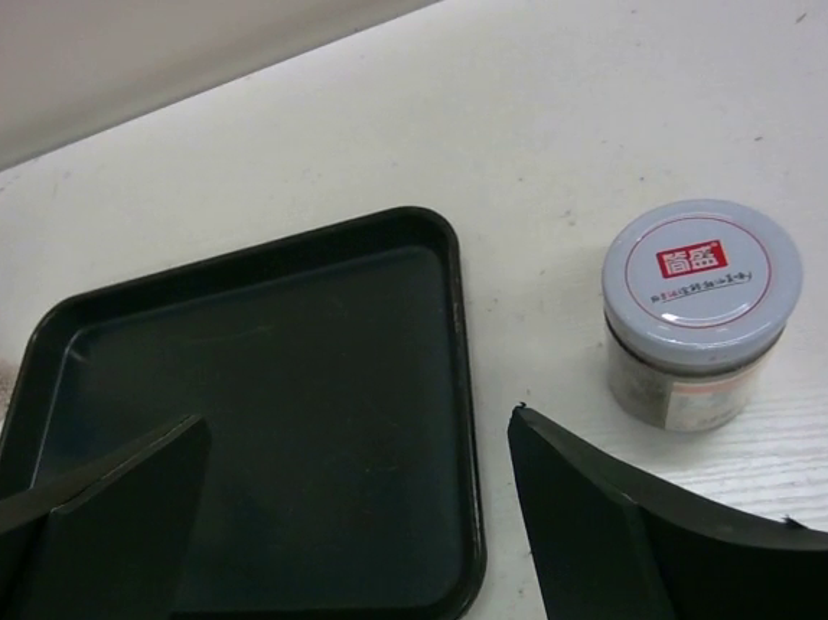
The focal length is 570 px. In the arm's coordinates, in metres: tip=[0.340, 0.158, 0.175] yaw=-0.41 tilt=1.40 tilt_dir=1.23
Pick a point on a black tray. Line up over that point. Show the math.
Black tray: pixel (313, 345)
Spot straight below the gripper: (481, 524)
Gap right in the image ≈ -0.099 m
Gap up in the image ≈ 0.124 m
Image right, in the arm's axes = (cos(yaw), sin(yaw)) = (cos(-0.41), sin(-0.41)) = (0.917, -0.399)
Image up, in the arm's axes = (-sin(yaw), cos(yaw)) = (0.399, 0.917)
Move = gap right * image right + gap up * image up = -0.099 * (0.917, -0.399) + 0.124 * (0.399, 0.917) = (-0.041, 0.153) m
New position = tip + move = (0.340, 0.158) + (-0.041, 0.153) = (0.299, 0.311) m
Length of the move = sqrt((-0.041)^2 + 0.153^2) = 0.158 m
Lined up before moving (within 0.02 m)? 0.158 >= 0.02, so no
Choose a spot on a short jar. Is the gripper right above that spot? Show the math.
Short jar: pixel (701, 277)
Spot straight below the gripper: (481, 524)
Gap right in the image ≈ 0.102 m
Gap up in the image ≈ 0.057 m
Image right, in the arm's axes = (cos(yaw), sin(yaw)) = (cos(-0.41), sin(-0.41)) = (0.917, -0.399)
Image up, in the arm's axes = (-sin(yaw), cos(yaw)) = (0.399, 0.917)
Move = gap right * image right + gap up * image up = 0.102 * (0.917, -0.399) + 0.057 * (0.399, 0.917) = (0.116, 0.012) m
New position = tip + move = (0.340, 0.158) + (0.116, 0.012) = (0.456, 0.170) m
Length of the move = sqrt(0.116^2 + 0.012^2) = 0.117 m
Lined up (within 0.02 m)? 0.117 >= 0.02, so no
